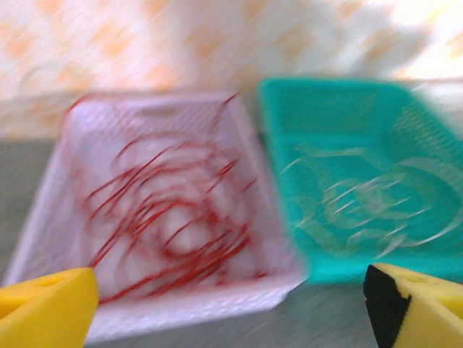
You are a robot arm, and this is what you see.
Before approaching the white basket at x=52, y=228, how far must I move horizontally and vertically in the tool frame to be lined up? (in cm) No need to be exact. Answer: 19 to the left / 11 down
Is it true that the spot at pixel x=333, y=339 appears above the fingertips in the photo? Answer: no
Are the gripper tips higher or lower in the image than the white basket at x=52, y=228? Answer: lower
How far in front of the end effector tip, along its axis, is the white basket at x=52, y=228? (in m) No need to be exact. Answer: 0.18
